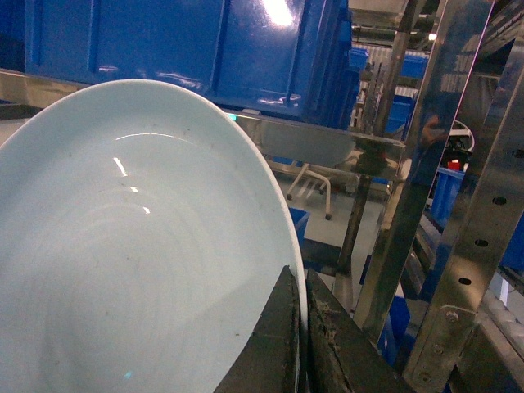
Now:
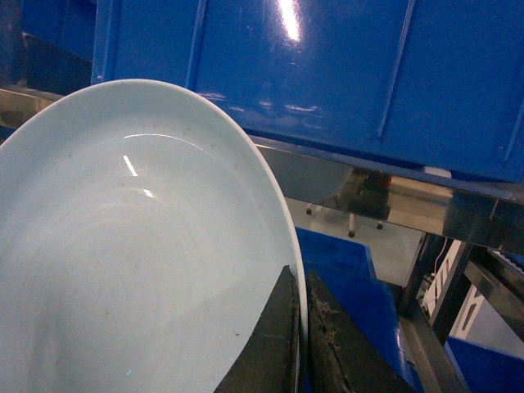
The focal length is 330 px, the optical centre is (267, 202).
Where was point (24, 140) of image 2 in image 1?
moved
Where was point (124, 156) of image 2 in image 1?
moved
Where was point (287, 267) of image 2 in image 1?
on the gripper
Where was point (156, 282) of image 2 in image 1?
moved
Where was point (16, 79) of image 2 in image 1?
out of view
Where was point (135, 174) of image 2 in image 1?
moved
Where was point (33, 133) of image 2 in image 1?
moved
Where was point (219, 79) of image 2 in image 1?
[111, 55]
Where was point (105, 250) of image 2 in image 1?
moved
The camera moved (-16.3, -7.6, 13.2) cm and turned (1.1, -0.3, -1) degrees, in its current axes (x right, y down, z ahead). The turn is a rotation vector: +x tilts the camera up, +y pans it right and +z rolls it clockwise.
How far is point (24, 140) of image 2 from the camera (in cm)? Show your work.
Same point in image 1: it moved, so can't triangulate
Estimated depth ≈ 14.4 cm
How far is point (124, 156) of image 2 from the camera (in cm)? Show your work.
Same point in image 1: it moved, so can't triangulate
Estimated depth ≈ 14.4 cm
